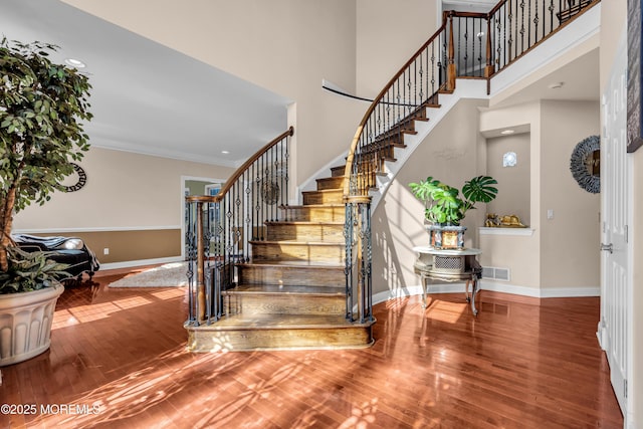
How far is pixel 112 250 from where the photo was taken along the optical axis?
6.06 metres

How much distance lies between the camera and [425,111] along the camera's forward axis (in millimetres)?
4156

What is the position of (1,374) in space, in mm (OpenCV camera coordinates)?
(-2192, 1094, 2076)

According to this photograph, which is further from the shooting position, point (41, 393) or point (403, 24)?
point (403, 24)

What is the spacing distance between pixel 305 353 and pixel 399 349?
2.44ft

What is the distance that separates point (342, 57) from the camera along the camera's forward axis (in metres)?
4.96

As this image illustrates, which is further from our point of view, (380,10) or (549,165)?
(380,10)

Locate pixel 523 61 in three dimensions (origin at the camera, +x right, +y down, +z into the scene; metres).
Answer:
(2.34, -1.77, 3.51)

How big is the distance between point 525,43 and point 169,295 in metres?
7.11

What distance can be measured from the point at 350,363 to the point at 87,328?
2.58m

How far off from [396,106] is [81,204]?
19.9ft

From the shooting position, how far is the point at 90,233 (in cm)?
581

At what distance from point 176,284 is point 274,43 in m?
3.68

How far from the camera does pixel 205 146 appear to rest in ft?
21.2

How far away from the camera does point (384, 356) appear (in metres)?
2.30

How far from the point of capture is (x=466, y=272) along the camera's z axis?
3.10 metres

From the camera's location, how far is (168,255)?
6.93 metres

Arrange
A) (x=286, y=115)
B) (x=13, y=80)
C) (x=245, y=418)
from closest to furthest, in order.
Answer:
(x=245, y=418)
(x=13, y=80)
(x=286, y=115)

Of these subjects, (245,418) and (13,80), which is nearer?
(245,418)

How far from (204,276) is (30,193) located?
4.73ft

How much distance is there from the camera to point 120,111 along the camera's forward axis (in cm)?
423

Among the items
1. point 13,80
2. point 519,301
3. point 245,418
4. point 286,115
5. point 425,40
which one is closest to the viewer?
point 245,418

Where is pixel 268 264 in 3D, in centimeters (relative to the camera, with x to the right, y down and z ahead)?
(-51, 49, 294)
